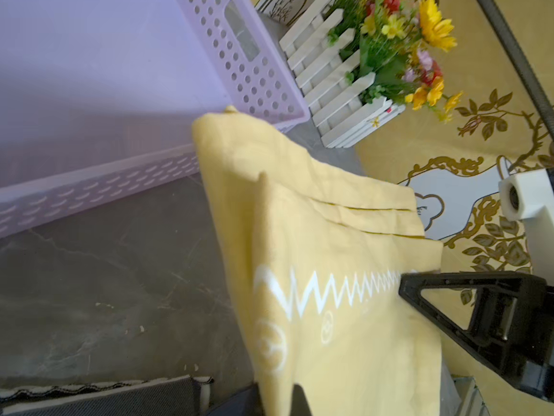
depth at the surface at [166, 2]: 39.8 centimetres
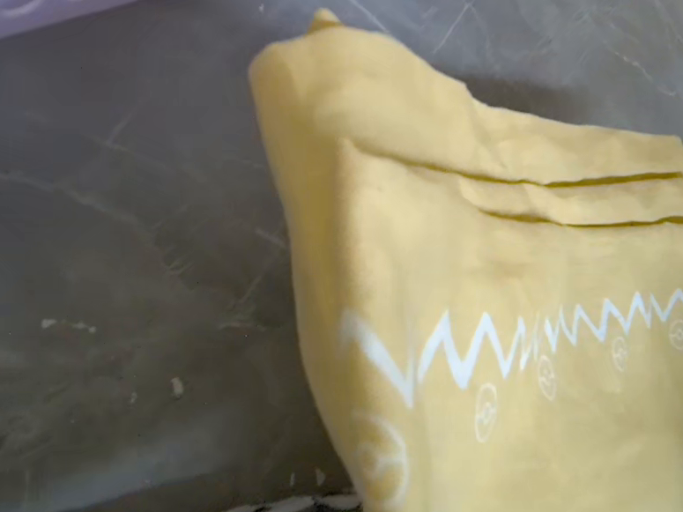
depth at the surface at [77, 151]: 16.2 centimetres
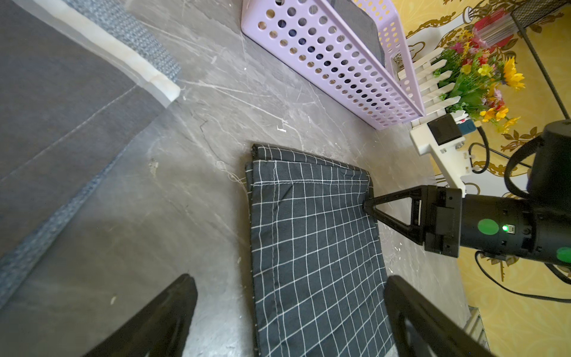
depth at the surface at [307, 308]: 17.8 centimetres
